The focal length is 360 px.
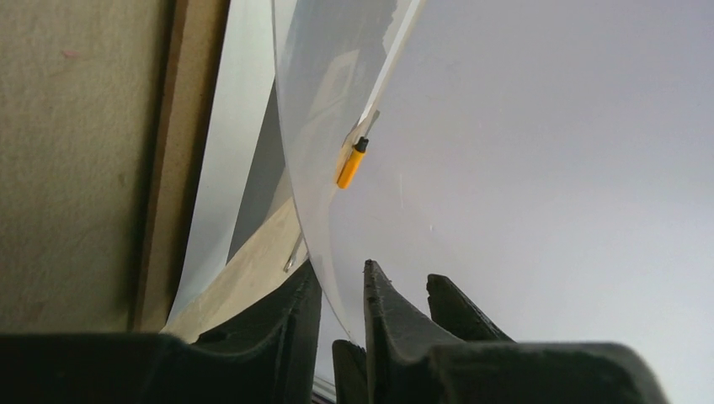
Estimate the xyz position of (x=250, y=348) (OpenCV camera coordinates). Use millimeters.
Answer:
(-19, 24, 60)

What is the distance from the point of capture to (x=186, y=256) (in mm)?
120

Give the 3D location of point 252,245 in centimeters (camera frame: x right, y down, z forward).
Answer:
(-6.7, 2.4, 21.9)

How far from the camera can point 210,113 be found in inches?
3.57

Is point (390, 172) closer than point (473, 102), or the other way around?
point (473, 102)

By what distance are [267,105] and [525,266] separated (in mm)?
585

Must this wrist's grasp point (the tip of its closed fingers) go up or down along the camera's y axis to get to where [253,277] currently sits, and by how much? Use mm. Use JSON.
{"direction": "down", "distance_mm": 30}

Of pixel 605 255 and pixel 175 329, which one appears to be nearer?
pixel 175 329

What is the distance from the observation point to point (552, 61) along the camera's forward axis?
483 mm

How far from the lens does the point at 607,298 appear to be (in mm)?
592

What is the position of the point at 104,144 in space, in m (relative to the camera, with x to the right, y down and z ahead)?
(-0.049, -0.012, 0.068)

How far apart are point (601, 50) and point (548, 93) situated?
0.08 meters

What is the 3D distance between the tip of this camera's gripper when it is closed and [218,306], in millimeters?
110

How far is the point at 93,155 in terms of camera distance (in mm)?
66

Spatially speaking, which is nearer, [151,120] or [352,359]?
[151,120]

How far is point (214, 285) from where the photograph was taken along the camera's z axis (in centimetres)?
18.4

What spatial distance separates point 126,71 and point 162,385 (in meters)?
0.06

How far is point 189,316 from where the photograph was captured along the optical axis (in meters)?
0.17

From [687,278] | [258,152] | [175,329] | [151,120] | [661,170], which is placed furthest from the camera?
[687,278]

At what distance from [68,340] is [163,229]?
70mm

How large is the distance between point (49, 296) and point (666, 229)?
0.69m

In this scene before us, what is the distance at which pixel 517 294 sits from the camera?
24.62 inches

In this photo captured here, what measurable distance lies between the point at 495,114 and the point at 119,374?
55.7 cm

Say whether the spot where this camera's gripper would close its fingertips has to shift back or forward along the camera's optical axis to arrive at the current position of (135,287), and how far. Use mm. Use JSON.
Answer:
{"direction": "back", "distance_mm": 41}

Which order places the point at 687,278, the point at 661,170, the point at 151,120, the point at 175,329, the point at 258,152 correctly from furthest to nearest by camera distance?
the point at 687,278, the point at 661,170, the point at 175,329, the point at 258,152, the point at 151,120

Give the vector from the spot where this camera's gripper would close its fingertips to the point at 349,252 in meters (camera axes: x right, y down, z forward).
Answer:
(-0.016, 0.062, 0.518)

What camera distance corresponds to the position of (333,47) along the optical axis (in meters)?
0.16
